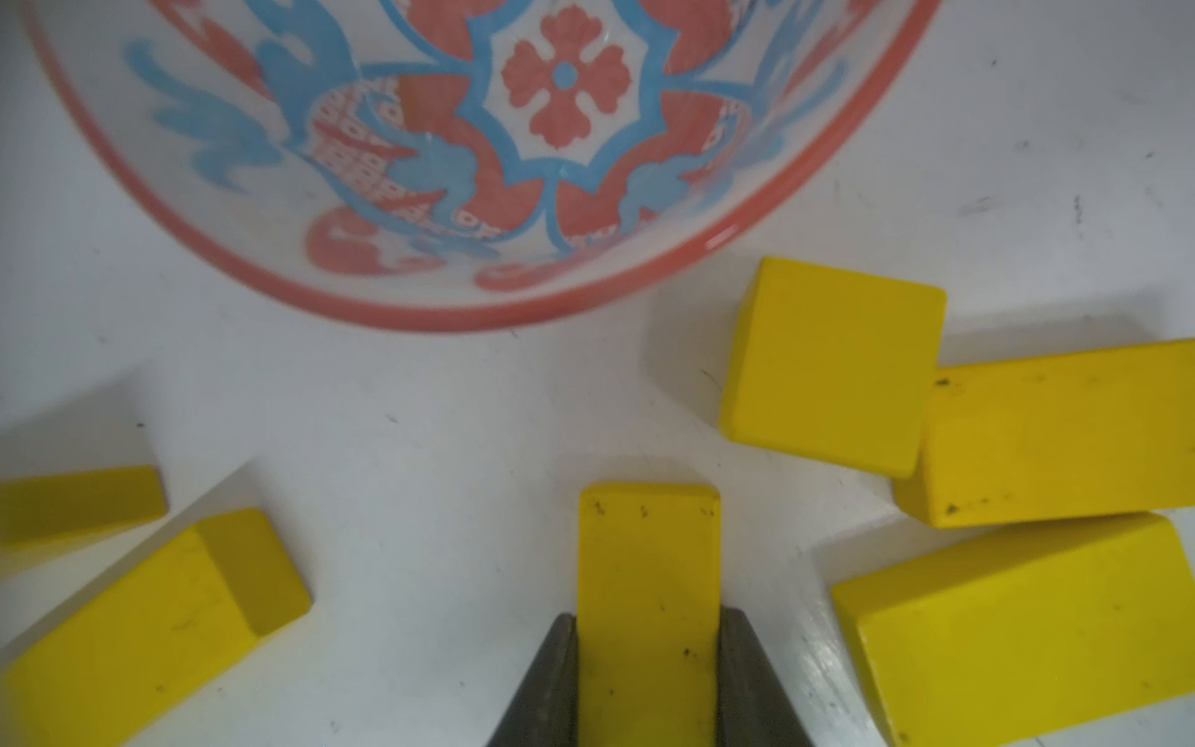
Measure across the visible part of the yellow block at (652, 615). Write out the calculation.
Actual span ≈ 2.8 cm
Opposite edges: (577, 615), (719, 615)
Span in pixels = 719 − 577 = 142 px
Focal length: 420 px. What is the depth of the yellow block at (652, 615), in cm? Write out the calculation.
Distance from the camera = focal length × actual span ÷ span in pixels = 420 × 2.8 ÷ 142 = 8.3 cm
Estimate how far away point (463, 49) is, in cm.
9.6
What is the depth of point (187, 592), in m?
0.09
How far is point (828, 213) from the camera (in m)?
0.10
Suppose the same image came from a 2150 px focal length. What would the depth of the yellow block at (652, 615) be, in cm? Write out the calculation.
Distance from the camera = focal length × actual span ÷ span in pixels = 2150 × 2.8 ÷ 142 = 42.4 cm
